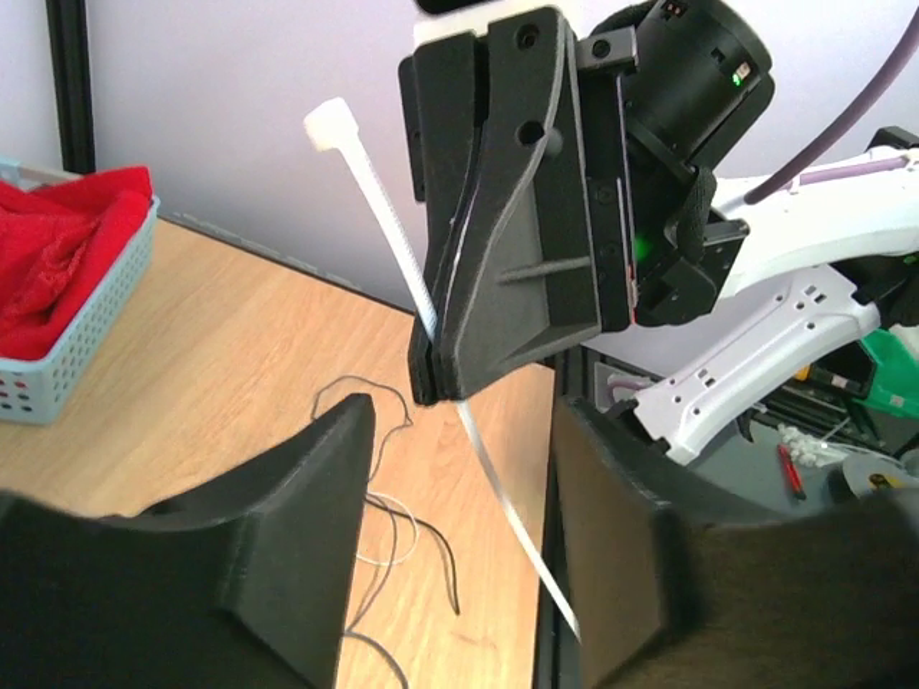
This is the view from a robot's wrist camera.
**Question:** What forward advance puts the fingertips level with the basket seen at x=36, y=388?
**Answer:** 17.7 cm

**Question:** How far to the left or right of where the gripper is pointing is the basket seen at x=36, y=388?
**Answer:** 33.2 cm left

